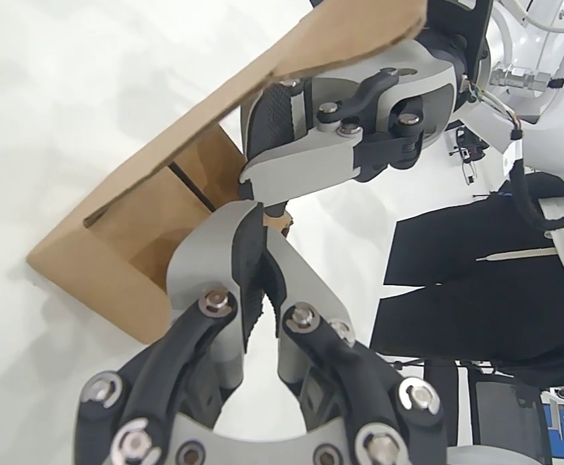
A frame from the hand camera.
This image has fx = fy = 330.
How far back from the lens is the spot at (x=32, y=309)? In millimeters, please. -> It's 141 mm away.
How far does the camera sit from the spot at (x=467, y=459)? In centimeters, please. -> It's roughly 35.3 cm from the lens.
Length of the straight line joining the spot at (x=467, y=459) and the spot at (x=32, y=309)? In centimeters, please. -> ~44.1 cm
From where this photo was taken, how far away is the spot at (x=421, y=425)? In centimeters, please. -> Roughly 6.8 cm from the viewpoint.
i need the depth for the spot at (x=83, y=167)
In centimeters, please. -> Estimated at 17.3 cm.
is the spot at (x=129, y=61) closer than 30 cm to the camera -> Yes
